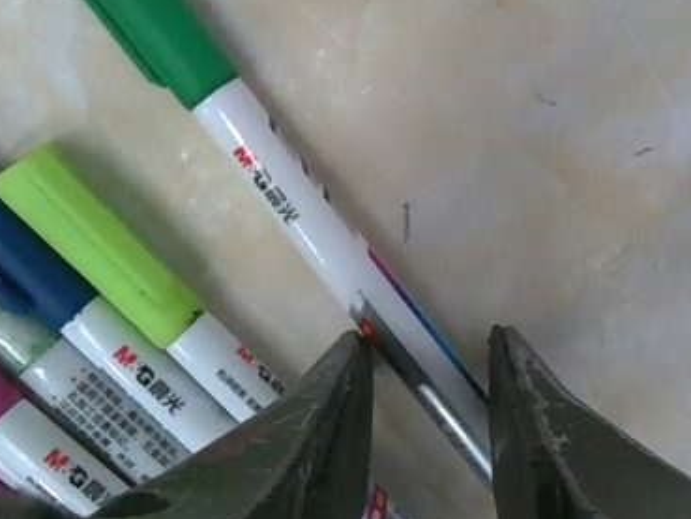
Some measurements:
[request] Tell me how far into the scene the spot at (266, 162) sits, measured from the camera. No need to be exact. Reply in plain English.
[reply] The scene depth at the spot at (266, 162) is 5 inches.
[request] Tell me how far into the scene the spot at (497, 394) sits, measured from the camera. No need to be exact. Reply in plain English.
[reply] Along the camera's viewing axis, the spot at (497, 394) is 5 inches out.
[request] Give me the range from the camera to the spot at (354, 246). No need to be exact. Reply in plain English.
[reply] The spot at (354, 246) sits 6 inches from the camera.
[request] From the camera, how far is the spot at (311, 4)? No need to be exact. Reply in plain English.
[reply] In this image, the depth of the spot at (311, 4) is roughly 5 inches.
